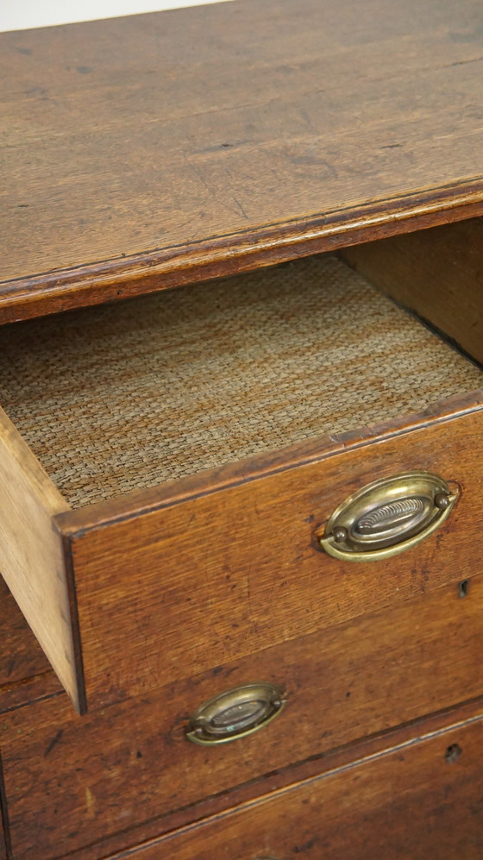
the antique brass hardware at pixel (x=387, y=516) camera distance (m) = 0.957
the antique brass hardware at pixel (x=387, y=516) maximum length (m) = 0.090
